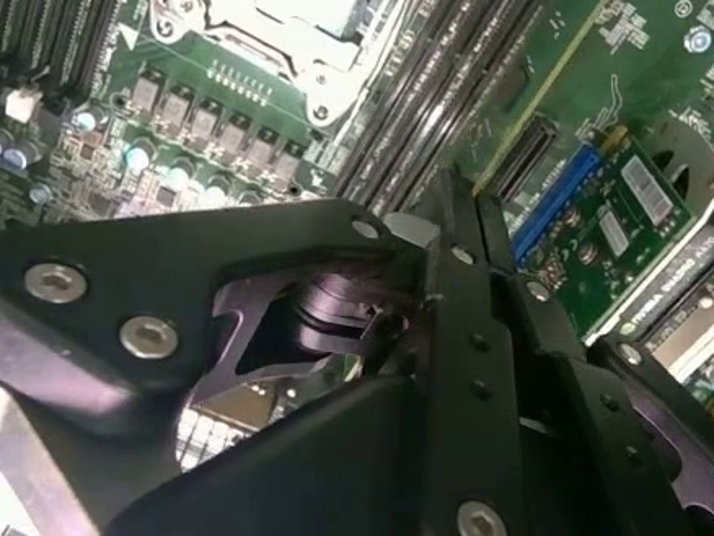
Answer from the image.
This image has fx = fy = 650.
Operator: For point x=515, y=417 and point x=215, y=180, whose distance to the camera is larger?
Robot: point x=215, y=180
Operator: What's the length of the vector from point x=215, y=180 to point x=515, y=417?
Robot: around 17.7 cm
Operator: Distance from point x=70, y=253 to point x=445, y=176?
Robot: around 10.3 cm
